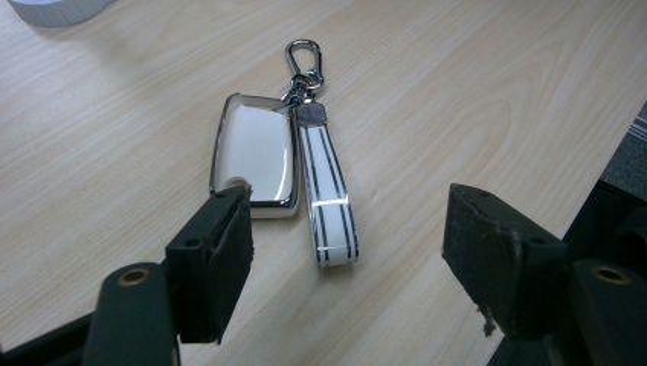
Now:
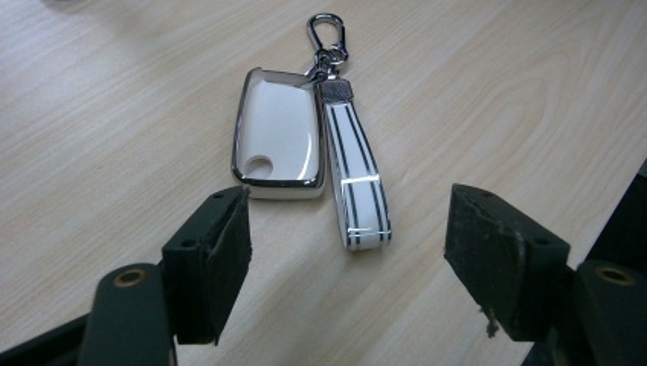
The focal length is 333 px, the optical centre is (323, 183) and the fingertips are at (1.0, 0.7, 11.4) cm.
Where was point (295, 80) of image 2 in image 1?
[272, 104]
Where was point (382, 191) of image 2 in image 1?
[350, 212]
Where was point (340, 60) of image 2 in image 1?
[315, 84]
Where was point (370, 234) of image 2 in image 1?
[338, 251]
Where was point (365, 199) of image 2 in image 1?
[334, 219]
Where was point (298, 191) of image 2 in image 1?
[273, 210]
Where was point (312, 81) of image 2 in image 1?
[287, 105]
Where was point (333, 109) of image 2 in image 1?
[307, 132]
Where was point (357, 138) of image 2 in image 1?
[329, 160]
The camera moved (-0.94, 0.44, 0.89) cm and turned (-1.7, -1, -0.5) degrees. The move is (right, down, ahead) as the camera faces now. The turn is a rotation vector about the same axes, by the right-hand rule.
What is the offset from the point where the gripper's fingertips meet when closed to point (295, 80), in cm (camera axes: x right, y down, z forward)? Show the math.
Same point in image 1: (272, 104)
Lens distortion: small
Without the rotation = (272, 104) rotated by (1.7, 1, 0.5) degrees = (278, 93)
Parallax in x = 278 - 295 = -17 px
Pixels from centre = 278 - 323 = -45 px
Depth = (focal length × move right - pixels from centre × move ahead) / parallax = (333 × (-0.94) - (-45) × 0.89) / (-17) = (-313.02 - (-40.05)) / (-17) = -272.97 / (-17) = 16.1 cm
Right of the camera = (x - centre x) × depth / focal length = (295 - 323) × 16.1 / 333 = -1.4 cm
Down from the camera = (y - centre y) × depth / focal length = (80 - 183) × 16.1 / 333 = -5.0 cm
Offset = (right, down, depth) - fingertips = (-1.4, -5.0, 16.1) - (1.0, 0.7, 11.4) = (-2.4, -5.7, 4.7) cm
Between the fingers? no
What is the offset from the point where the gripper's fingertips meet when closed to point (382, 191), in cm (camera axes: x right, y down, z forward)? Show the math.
Same point in image 1: (350, 212)
Lens distortion: small
Without the rotation = (350, 212) rotated by (1.7, 1, 0.5) degrees = (356, 202)
Parallax in x = 356 - 382 = -26 px
Pixels from centre = 356 - 323 = 33 px
Depth = (focal length × move right - pixels from centre × move ahead) / parallax = (333 × (-0.94) - 33 × 0.89) / (-26) = (-313.02 - 29.37) / (-26) = -342.39 / (-26) = 13.2 cm
Right of the camera = (x - centre x) × depth / focal length = (382 - 323) × 13.2 / 333 = 2.3 cm
Down from the camera = (y - centre y) × depth / focal length = (191 - 183) × 13.2 / 333 = 0.3 cm
Offset = (right, down, depth) - fingertips = (2.3, 0.3, 13.2) - (1.0, 0.7, 11.4) = (1.3, -0.4, 1.8) cm
Between the fingers? no
